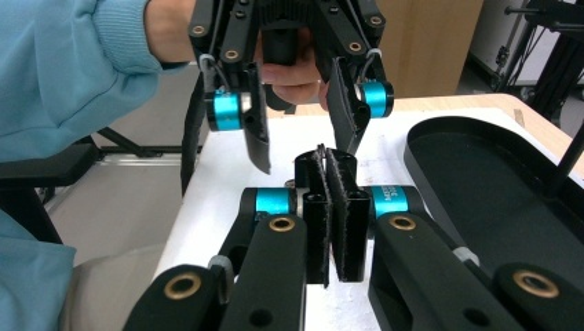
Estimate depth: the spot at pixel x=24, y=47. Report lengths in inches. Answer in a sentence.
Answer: The spot at pixel x=24, y=47 lies at roughly 9.4 inches from the camera.
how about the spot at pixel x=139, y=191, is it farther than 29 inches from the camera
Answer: Yes
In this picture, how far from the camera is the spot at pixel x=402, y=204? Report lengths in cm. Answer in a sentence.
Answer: The spot at pixel x=402, y=204 appears at a camera distance of 8.6 centimetres.
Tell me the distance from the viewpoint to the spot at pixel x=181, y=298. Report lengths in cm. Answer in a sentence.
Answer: The z-distance from the camera to the spot at pixel x=181, y=298 is 5.2 centimetres.
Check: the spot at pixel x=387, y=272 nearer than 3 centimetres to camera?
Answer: No
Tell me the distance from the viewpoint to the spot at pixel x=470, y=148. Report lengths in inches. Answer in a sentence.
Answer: In camera coordinates, the spot at pixel x=470, y=148 has a depth of 16.9 inches.
